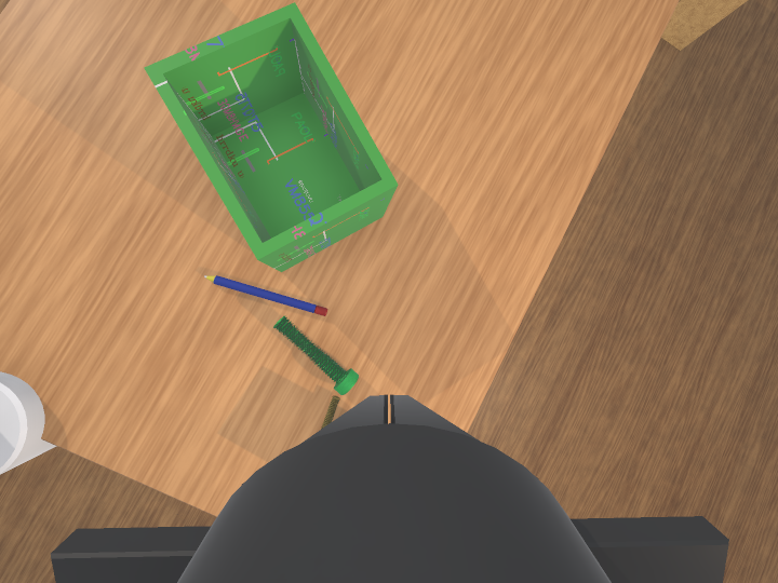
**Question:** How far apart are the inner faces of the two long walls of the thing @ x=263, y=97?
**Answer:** 9.7 centimeters

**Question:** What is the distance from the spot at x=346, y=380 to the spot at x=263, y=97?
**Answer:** 26.8 centimeters

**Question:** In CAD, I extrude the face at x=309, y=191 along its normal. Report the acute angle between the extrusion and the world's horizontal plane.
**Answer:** 90 deg

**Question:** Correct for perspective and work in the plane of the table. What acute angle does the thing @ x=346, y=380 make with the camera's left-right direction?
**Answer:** 43 deg

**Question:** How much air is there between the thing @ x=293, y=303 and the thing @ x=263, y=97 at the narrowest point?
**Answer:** 2.1 centimeters

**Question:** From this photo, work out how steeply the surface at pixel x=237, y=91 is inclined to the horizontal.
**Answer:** 90 deg

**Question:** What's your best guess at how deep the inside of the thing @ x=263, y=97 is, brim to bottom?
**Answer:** 8.9 centimeters

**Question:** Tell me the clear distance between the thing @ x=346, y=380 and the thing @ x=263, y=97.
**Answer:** 4.2 centimeters

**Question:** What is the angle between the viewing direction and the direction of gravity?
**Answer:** 8 deg

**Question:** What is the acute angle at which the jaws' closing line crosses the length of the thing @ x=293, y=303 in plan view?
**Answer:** 18 deg

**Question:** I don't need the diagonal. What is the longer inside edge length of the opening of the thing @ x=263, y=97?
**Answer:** 13.2 centimeters

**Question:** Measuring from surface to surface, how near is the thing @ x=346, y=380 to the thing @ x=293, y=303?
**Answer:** 1.1 centimeters

